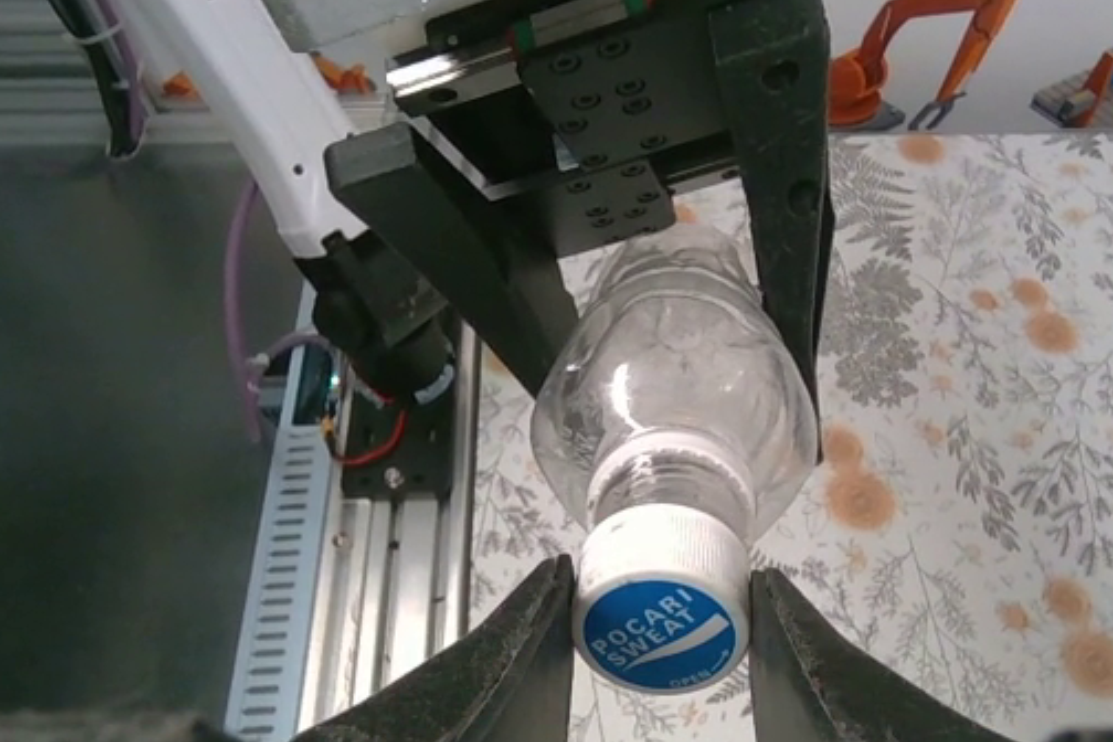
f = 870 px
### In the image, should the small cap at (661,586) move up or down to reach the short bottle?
up

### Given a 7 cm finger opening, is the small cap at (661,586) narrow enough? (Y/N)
Y

